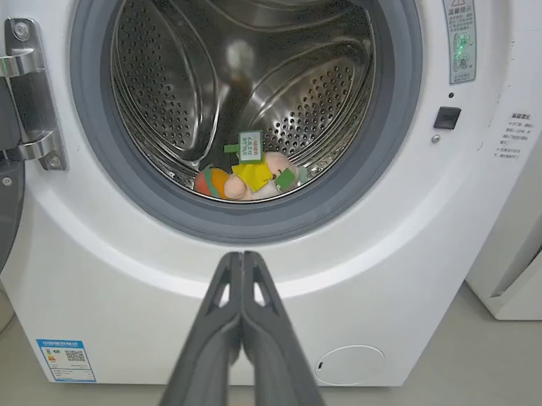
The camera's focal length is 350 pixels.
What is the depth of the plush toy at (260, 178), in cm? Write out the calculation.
Actual size: about 12.2 cm
Opposite edges: (224, 193), (295, 165)
Size in the image = sqrt((295 - 224)^2 + (193 - 165)^2) = 76 px
Distance = focal length * actual size / size in the image = 350 * 12.2 / 76 = 56.2 cm
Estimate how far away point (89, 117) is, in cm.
34.3
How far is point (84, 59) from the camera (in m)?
0.314
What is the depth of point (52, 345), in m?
0.512
